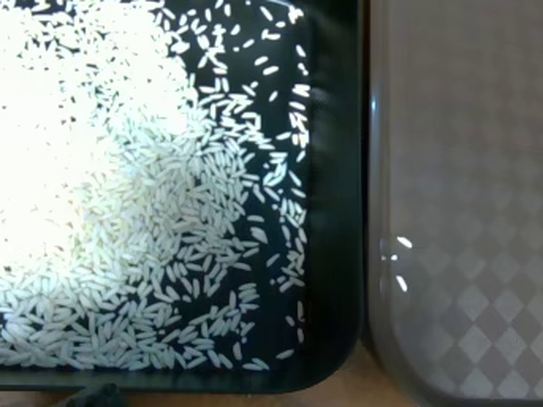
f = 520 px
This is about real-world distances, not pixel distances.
> How far is point [224, 406] to point [344, 41]?
15.2 centimeters
> Say whether point [344, 41] is located less than 30 centimeters from the camera that shot this. True or false?
true
> Say whether point [350, 312] is located less than 10 centimeters from the camera that shot this. True or false?
false
> Point [350, 312] and point [374, 312]: distance?
3.2 centimeters
> Please determine whether point [301, 176] is closer to the camera than point [224, 406]. True or false?
false
> How far from the camera would you say point [375, 374] is?
19.2 centimeters
> how about point [148, 102], is it farther than 50 centimeters from the camera
True or false?
false
